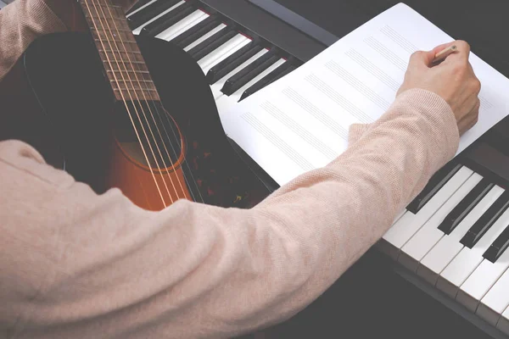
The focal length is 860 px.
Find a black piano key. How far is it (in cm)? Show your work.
Location: (433, 186)
Edges: (410, 211), (456, 163)
Size in the image = √((456 − 410)² + (211 − 163)²) = 66 px
Physical size ≈ 8.3 cm
Depth = focal length × physical size / size in the image = 860 × 8.3 / 66 = 108.2 cm
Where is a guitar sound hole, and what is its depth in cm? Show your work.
Location: (148, 134)
Edges: (117, 102), (178, 163)
Size in the image = √((178 − 117)² + (163 − 102)²) = 86 px
Physical size ≈ 10.2 cm
Depth = focal length × physical size / size in the image = 860 × 10.2 / 86 = 102.0 cm
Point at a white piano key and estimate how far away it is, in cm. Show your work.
Location: (454, 240)
Edges: (422, 276), (499, 186)
Size in the image = √((499 − 422)² + (276 − 186)²) = 118 px
Physical size ≈ 14.1 cm
Depth = focal length × physical size / size in the image = 860 × 14.1 / 118 = 102.8 cm
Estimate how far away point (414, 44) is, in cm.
111.7
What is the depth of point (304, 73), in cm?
111.0
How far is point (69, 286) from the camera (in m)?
0.73
